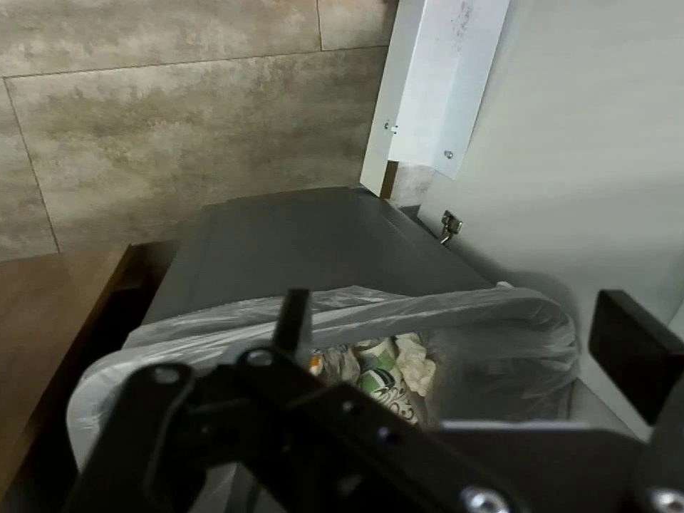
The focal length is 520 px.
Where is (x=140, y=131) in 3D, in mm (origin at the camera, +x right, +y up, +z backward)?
(-304, 189, -795)

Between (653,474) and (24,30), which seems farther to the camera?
(24,30)

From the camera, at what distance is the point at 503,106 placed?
64.0 cm

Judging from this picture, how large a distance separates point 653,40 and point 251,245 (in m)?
0.428

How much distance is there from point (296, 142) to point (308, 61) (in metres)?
0.124

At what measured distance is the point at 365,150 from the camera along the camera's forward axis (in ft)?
2.867

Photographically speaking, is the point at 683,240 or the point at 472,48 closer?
the point at 683,240

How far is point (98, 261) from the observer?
72.7 cm

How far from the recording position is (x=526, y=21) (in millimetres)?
622

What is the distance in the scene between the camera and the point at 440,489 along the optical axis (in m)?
0.070

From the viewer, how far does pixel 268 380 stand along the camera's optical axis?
0.109 m

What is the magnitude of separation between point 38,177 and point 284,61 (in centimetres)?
41.1

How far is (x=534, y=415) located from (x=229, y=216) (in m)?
0.471

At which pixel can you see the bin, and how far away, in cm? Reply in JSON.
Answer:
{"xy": [526, 313], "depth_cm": 40.8}

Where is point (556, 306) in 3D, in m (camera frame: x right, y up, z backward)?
(0.170, -0.040, -0.410)

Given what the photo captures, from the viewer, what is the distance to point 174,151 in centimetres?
81.5

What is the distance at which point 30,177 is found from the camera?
2.612 ft

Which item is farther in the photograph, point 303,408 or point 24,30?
point 24,30
